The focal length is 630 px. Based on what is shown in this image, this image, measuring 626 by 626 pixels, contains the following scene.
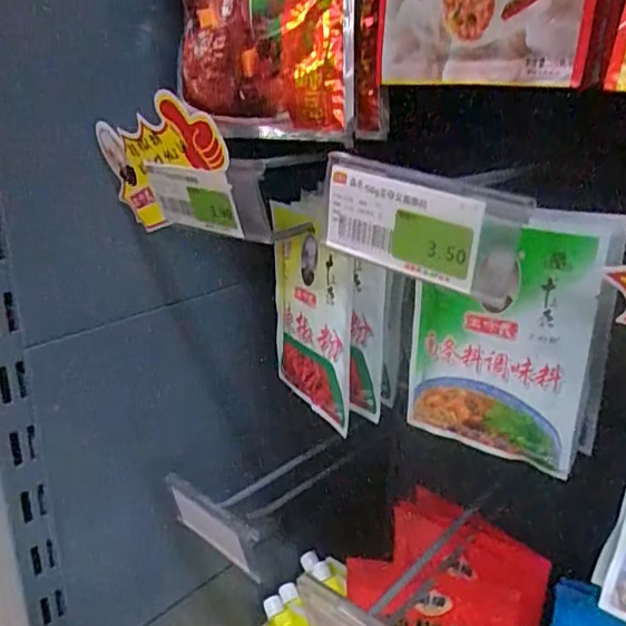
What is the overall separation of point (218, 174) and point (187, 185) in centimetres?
3.6

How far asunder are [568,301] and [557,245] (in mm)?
31

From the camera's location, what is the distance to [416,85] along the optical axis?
34.3 cm

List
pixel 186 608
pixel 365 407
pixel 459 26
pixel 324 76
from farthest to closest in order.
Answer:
pixel 186 608
pixel 365 407
pixel 324 76
pixel 459 26

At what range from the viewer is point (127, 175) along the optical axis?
419 millimetres

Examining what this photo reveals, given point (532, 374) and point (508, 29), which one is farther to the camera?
point (532, 374)

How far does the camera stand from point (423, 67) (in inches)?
13.32

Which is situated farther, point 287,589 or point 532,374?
point 287,589

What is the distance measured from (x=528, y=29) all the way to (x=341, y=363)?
238mm

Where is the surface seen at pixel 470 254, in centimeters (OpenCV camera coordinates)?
(6.5, -2.4, 26.2)

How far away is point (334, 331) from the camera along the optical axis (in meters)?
0.44

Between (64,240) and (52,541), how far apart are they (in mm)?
250

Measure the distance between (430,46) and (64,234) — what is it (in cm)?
35.8

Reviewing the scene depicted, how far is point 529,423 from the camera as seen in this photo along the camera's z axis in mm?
380

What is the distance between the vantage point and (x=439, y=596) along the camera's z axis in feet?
1.53

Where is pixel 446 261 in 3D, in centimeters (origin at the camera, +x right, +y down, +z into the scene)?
(5.7, -2.2, 27.2)

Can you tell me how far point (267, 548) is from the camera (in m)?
0.69

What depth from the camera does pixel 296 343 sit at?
1.588ft

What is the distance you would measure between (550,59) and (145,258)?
0.40 m

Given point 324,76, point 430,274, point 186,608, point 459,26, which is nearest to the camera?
point 430,274

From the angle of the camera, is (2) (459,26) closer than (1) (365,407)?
Yes

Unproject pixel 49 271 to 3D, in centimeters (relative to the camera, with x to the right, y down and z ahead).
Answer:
(-24.3, -3.8, 58.2)

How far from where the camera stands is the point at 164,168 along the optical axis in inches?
15.03
